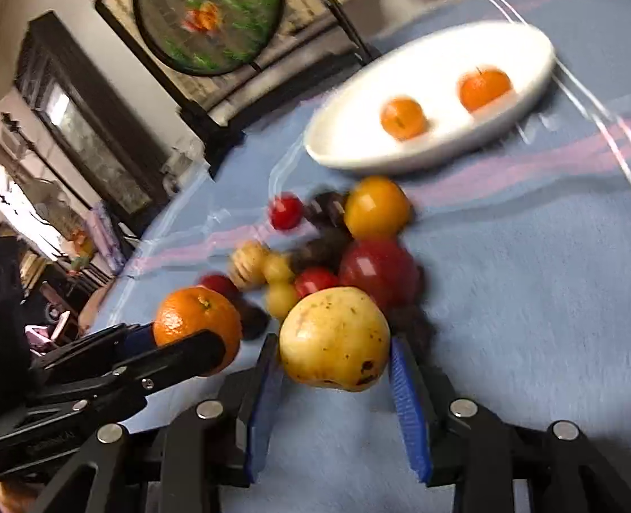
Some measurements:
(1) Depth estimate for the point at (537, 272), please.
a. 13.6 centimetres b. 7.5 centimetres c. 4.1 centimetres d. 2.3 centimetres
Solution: a.
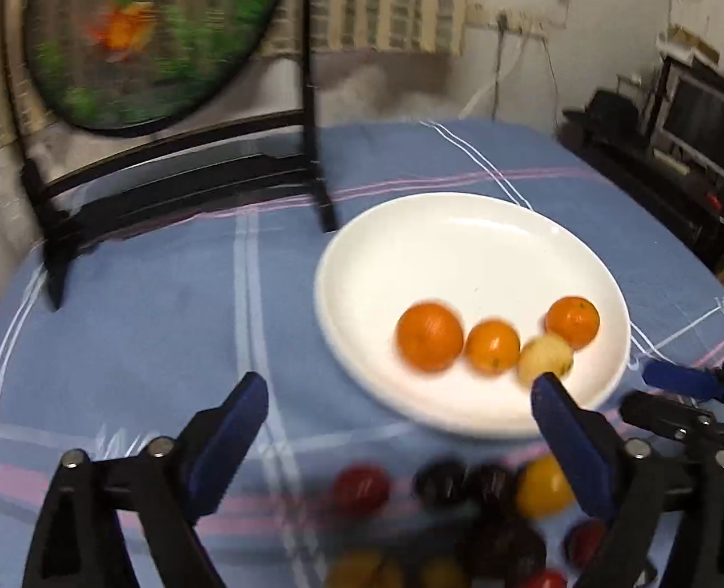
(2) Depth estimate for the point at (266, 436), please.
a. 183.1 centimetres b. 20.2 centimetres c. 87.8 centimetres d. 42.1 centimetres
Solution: b.
